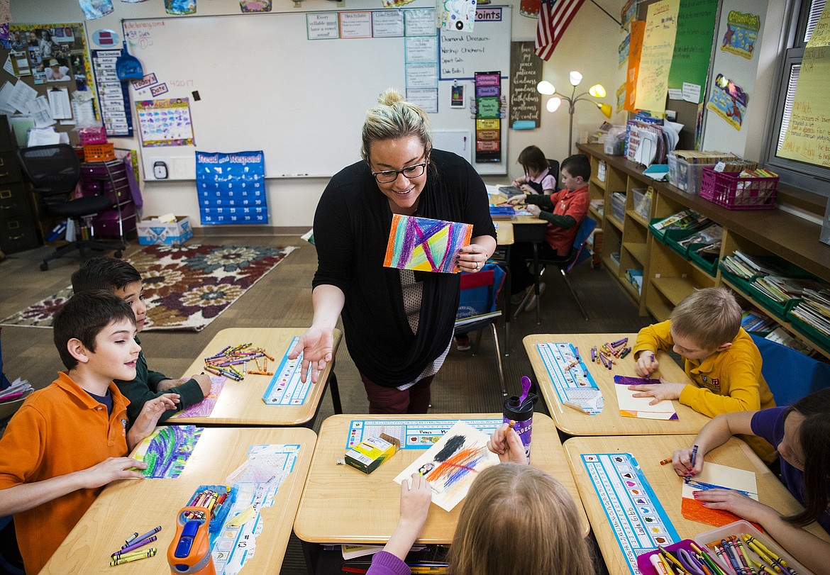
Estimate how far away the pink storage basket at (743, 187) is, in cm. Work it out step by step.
Opposite edges: (700, 187), (776, 196)
Real size ≈ 37.2 cm
Size in pixels = √((776 - 700)² + (196 - 187)²) = 77 px
Focal length ≈ 560 px
Distance = focal length · real size / size in pixels = 560 · 37.2 / 77 = 270.5 cm
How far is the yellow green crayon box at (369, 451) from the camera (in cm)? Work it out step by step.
Opposite edges: (353, 467), (392, 436)
Real size ≈ 12.9 cm
Size in pixels = √((392 - 353)² + (467 - 436)²) = 50 px
Distance = focal length · real size / size in pixels = 560 · 12.9 / 50 = 144.5 cm
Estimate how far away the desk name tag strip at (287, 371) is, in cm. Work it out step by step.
Opposite edges: (300, 337), (266, 404)
Real size ≈ 24.2 cm
Size in pixels = √((300 - 266)² + (404 - 337)²) = 75 px
Distance = focal length · real size / size in pixels = 560 · 24.2 / 75 = 180.7 cm
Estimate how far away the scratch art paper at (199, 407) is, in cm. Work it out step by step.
Opposite edges: (171, 417), (226, 378)
Real size ≈ 20.3 cm
Size in pixels = √((226 - 171)² + (417 - 378)²) = 67 px
Distance = focal length · real size / size in pixels = 560 · 20.3 / 67 = 169.7 cm
